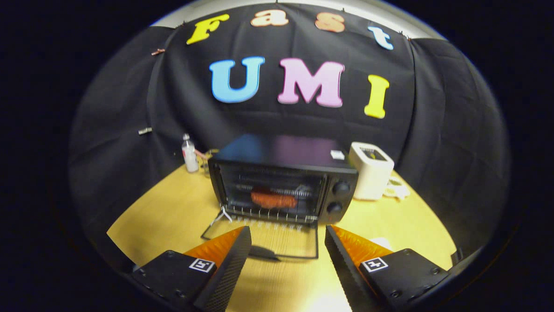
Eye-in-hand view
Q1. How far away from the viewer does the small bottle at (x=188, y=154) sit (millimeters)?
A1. 617

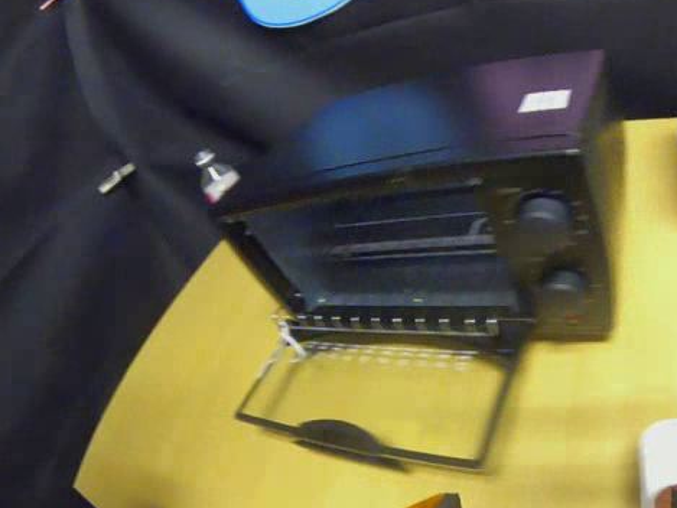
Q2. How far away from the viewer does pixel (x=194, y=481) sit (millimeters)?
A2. 478

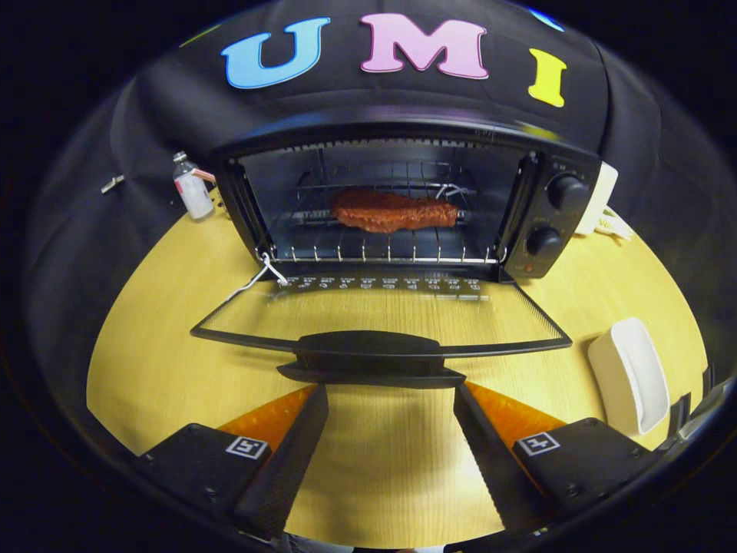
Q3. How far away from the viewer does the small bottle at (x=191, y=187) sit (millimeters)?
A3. 416

